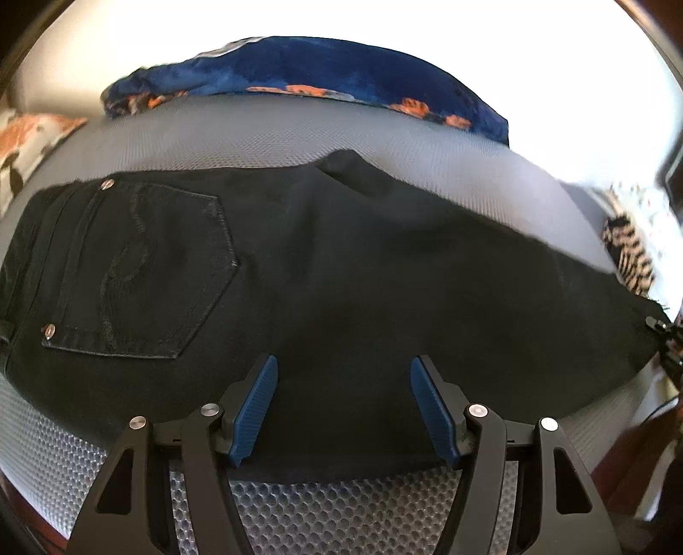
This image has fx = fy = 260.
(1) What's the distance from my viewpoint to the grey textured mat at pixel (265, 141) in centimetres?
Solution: 25.7 cm
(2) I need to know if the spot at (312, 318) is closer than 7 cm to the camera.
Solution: Nope
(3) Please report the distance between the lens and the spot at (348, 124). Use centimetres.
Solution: 31.6 cm
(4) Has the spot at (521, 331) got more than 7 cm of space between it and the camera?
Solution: Yep
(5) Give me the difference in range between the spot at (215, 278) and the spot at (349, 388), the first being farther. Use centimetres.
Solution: 2.1 cm
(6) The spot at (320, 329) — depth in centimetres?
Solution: 15.2 cm
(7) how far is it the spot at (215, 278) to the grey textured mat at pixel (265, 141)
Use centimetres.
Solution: 18.9 cm
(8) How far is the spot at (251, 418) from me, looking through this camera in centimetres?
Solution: 7.8 cm
